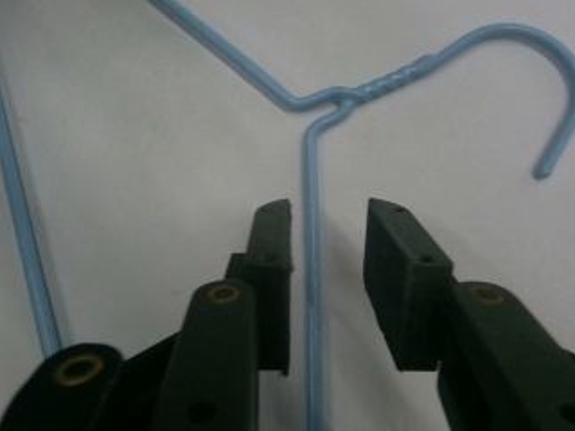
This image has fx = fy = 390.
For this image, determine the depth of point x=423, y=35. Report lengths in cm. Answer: Point x=423, y=35 sits 14.8 centimeters from the camera.
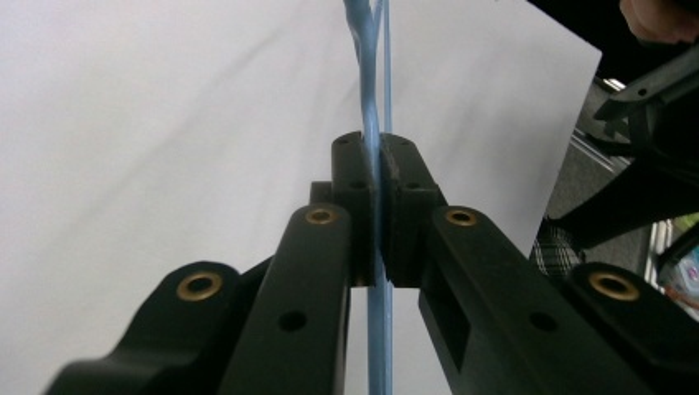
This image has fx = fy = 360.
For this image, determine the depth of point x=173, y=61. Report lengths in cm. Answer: Point x=173, y=61 sits 28.0 centimeters from the camera.
